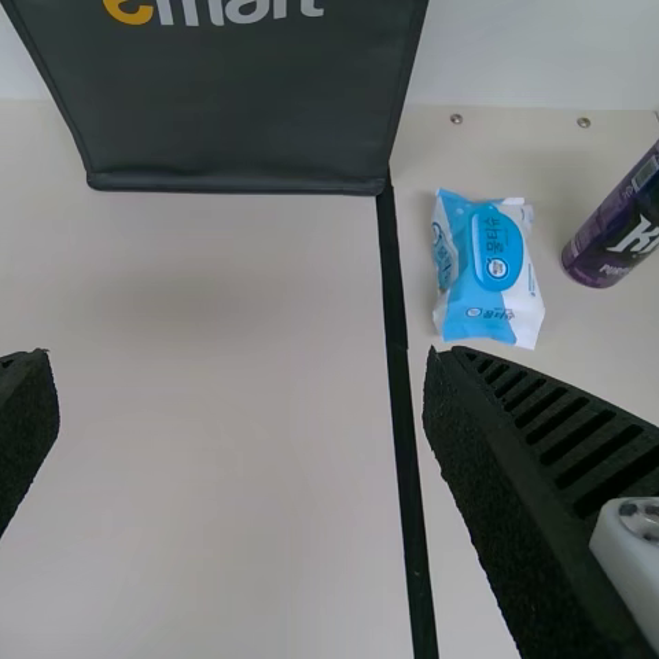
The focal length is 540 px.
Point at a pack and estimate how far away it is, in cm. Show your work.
Pixel: (489, 291)
Endpoints: (488, 201), (488, 337)
Span in the image = 337 − 201 = 136 px
Physical span ≈ 11.9 cm
Depth = focal length × physical span ÷ span in the image = 540 × 11.9 ÷ 136 = 47.2 cm
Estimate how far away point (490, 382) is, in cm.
10.2
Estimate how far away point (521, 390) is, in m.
0.095
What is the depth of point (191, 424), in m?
0.435
